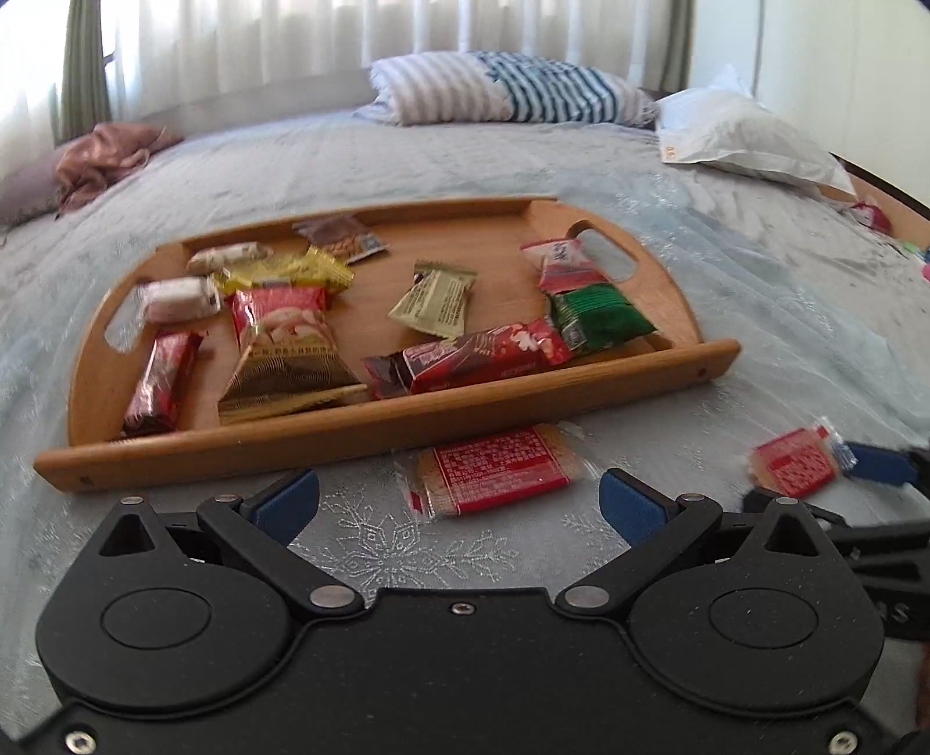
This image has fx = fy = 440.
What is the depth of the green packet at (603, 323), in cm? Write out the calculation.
Physical span ~ 3.5 cm
Endpoints: (592, 284), (610, 347)
Span in the image = sqrt((610 - 592)**2 + (347 - 284)**2) = 66 px
Distance from the camera = focal length * physical span / span in the image = 440 * 3.5 / 66 = 23.3 cm
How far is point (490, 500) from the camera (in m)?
0.159
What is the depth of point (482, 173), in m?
0.558
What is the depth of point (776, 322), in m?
0.270
